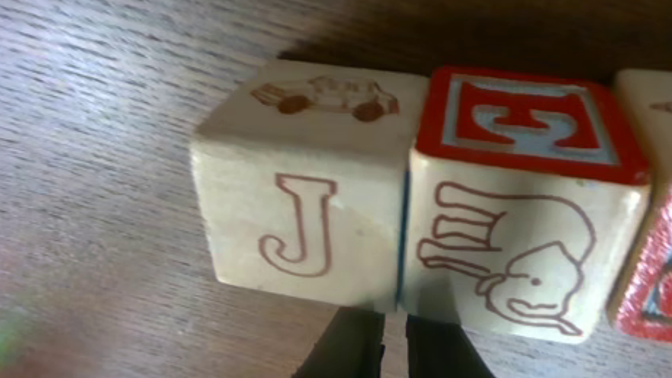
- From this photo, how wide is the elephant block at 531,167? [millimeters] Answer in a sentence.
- Side to side, the width of the elephant block at 531,167 is about 28 mm.
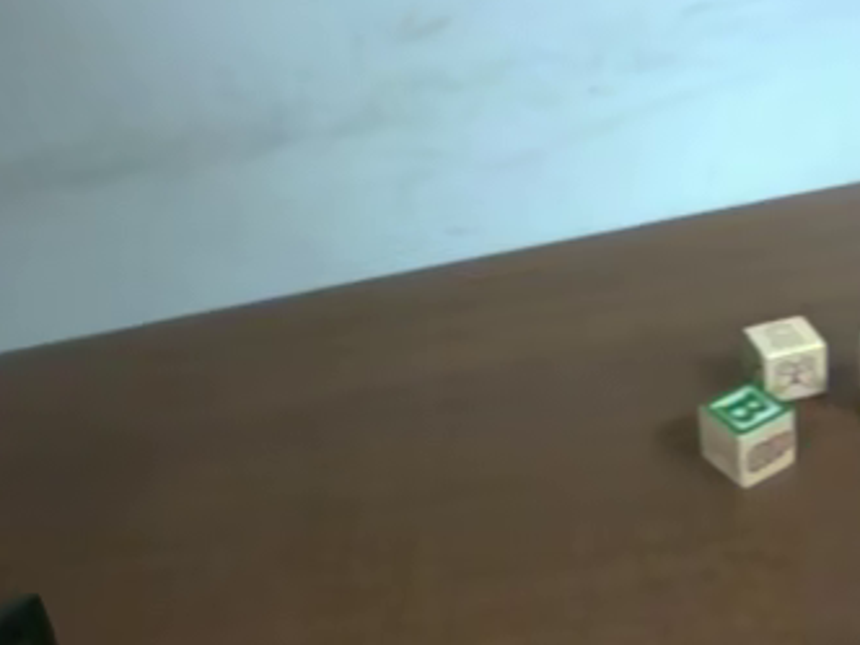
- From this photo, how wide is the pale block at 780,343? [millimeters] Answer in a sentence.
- Side to side, the width of the pale block at 780,343 is about 35 mm.
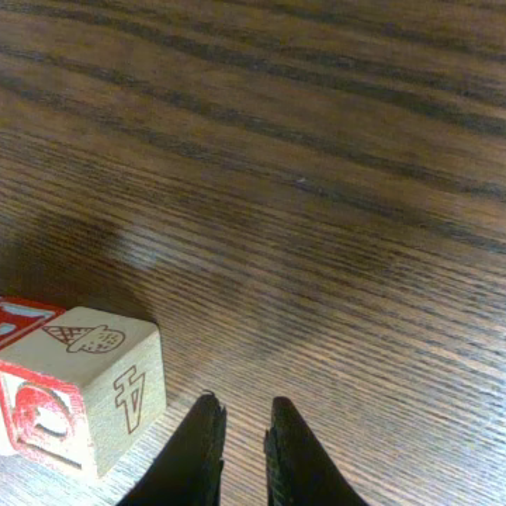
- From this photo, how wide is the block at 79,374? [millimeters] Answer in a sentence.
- Side to side, the width of the block at 79,374 is about 41 mm.
